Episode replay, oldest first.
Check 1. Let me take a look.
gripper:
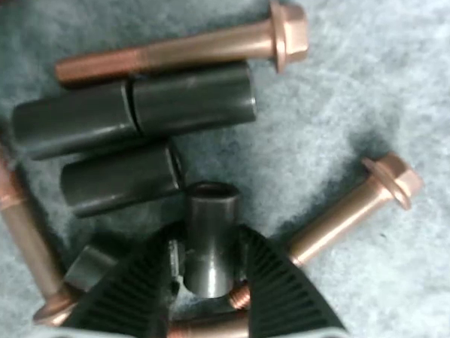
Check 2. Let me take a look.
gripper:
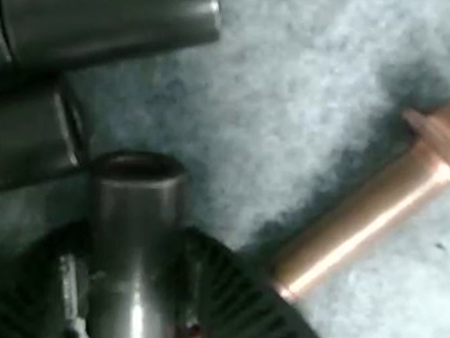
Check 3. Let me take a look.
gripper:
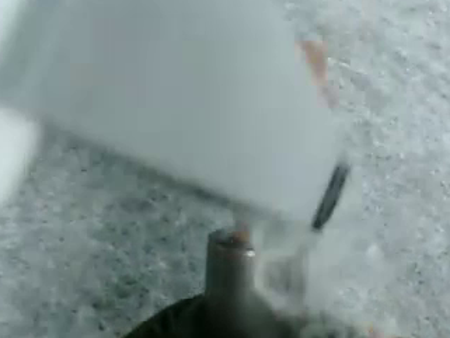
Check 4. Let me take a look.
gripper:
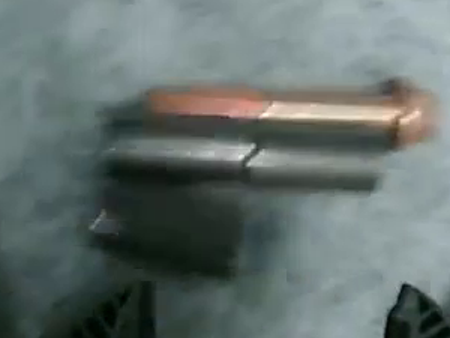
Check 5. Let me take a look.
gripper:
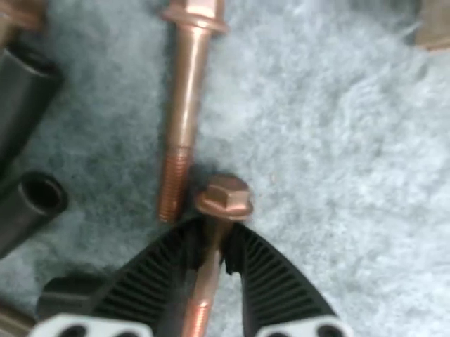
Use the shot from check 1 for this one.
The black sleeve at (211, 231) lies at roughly 10.0 cm from the camera.
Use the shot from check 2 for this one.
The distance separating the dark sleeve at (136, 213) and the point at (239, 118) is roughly 2.7 cm.
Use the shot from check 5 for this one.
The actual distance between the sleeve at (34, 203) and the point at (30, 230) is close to 1.2 cm.
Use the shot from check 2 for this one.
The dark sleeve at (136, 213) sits 9.8 cm from the camera.
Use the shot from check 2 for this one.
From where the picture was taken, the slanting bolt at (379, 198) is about 10.9 cm away.
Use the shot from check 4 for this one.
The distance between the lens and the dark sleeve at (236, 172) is 16.0 cm.
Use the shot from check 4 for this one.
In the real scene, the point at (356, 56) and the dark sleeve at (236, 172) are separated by 5.7 cm, point to point.
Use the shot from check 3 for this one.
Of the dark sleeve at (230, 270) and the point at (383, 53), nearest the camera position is the dark sleeve at (230, 270).
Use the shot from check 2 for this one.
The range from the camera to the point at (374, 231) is 11.0 cm.
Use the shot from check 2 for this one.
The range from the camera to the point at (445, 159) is 10.5 cm.
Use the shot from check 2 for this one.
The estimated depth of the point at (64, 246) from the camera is 10.4 cm.
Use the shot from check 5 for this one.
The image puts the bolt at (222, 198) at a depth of 9.8 cm.
